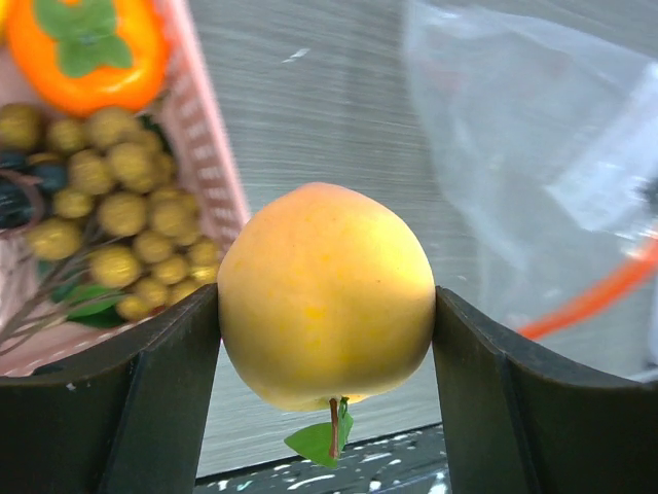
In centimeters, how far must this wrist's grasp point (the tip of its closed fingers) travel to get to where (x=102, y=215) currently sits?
16.2

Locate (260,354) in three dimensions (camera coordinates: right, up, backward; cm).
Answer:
(-2.0, -3.1, -11.8)

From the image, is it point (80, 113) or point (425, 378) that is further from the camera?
point (425, 378)

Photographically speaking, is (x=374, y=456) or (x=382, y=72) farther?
(x=374, y=456)

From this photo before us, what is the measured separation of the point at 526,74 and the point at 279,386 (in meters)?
0.491

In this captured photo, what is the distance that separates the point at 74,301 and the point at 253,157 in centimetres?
17.0

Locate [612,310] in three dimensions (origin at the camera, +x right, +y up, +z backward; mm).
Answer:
(442, -96, -622)

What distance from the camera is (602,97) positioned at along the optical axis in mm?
536

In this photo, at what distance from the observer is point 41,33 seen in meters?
0.215

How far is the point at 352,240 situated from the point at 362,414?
14.08 inches

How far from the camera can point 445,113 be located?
1.385ft

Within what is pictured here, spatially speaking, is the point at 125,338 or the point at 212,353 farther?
the point at 212,353

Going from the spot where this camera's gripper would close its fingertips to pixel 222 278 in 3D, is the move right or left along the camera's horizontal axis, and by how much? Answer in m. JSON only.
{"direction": "left", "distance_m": 0.033}

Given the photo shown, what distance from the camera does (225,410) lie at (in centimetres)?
35.8

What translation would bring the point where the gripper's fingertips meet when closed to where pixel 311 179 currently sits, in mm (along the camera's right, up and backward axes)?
(-14, 79, -215)

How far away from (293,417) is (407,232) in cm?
31.7

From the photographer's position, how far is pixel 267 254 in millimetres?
120

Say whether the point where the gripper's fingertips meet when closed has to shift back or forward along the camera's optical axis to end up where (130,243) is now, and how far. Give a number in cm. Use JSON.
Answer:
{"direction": "forward", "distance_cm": 9.9}

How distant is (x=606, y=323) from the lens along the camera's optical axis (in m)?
0.619

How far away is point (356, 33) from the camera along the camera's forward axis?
364mm

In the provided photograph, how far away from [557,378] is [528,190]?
19.15 inches

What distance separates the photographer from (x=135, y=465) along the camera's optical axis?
80 mm

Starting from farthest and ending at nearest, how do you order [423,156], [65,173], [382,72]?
[423,156] > [382,72] > [65,173]

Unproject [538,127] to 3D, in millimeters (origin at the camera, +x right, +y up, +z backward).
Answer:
(255, 149, -489)

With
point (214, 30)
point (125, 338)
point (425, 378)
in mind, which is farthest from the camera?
point (425, 378)

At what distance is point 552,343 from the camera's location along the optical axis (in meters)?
0.564

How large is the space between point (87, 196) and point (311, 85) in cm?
20.6
